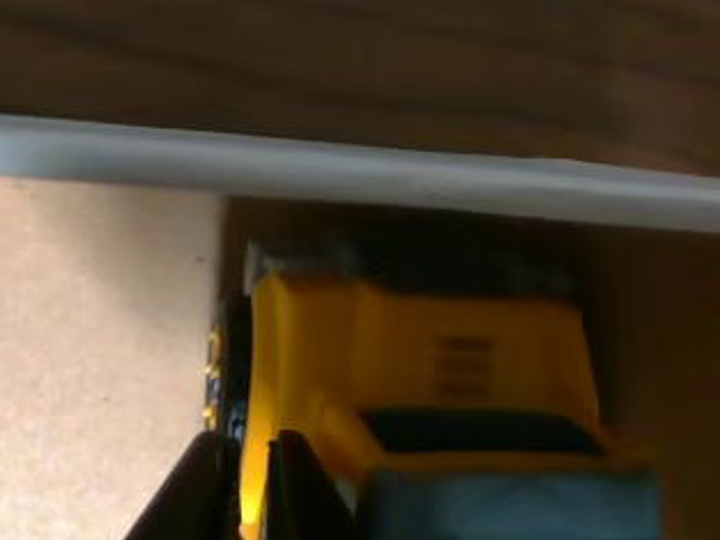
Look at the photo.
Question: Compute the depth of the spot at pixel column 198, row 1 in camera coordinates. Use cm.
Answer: Approx. 13.8 centimetres

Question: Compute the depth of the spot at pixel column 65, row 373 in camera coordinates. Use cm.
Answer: Approx. 14.4 centimetres

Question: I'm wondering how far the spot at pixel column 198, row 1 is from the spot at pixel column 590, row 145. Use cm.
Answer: Approx. 8.6 centimetres

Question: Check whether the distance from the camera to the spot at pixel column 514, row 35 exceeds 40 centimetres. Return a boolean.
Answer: False

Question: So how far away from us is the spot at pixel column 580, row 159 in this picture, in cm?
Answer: Approx. 16.4 centimetres

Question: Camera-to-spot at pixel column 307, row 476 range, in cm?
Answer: Approx. 8.0 centimetres

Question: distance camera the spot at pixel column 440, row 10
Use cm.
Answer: Approx. 15.0 centimetres

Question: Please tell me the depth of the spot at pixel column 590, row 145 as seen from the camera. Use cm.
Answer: Approx. 16.4 centimetres

